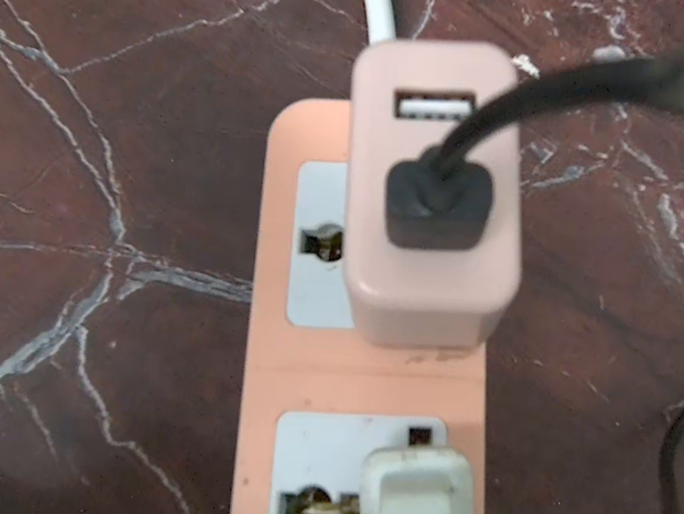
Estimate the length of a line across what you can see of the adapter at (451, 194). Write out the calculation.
True size: about 2.5 cm
Edge pixels: (348, 194), (518, 194)
Size in the image = 518 - 348 = 170 px
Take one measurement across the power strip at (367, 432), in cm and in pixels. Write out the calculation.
True size: about 4.8 cm
Edge pixels: (240, 420), (483, 444)
Size in the image = sqrt((483 - 240)^2 + (444 - 420)^2) = 244 px
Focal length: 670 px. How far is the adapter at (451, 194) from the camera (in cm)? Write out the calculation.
Depth = focal length * true size / size in the image = 670 * 2.5 / 170 = 9.9 cm
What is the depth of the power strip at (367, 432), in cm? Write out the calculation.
Depth = focal length * true size / size in the image = 670 * 4.8 / 244 = 13.2 cm
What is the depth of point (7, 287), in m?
0.169
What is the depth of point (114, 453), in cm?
15.9
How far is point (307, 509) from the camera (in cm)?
12.8
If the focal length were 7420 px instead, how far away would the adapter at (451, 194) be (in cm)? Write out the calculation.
Depth = focal length * true size / size in the image = 7420 * 2.5 / 170 = 109.1 cm
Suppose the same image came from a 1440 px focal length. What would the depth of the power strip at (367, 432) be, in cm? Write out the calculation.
Depth = focal length * true size / size in the image = 1440 * 4.8 / 244 = 28.3 cm
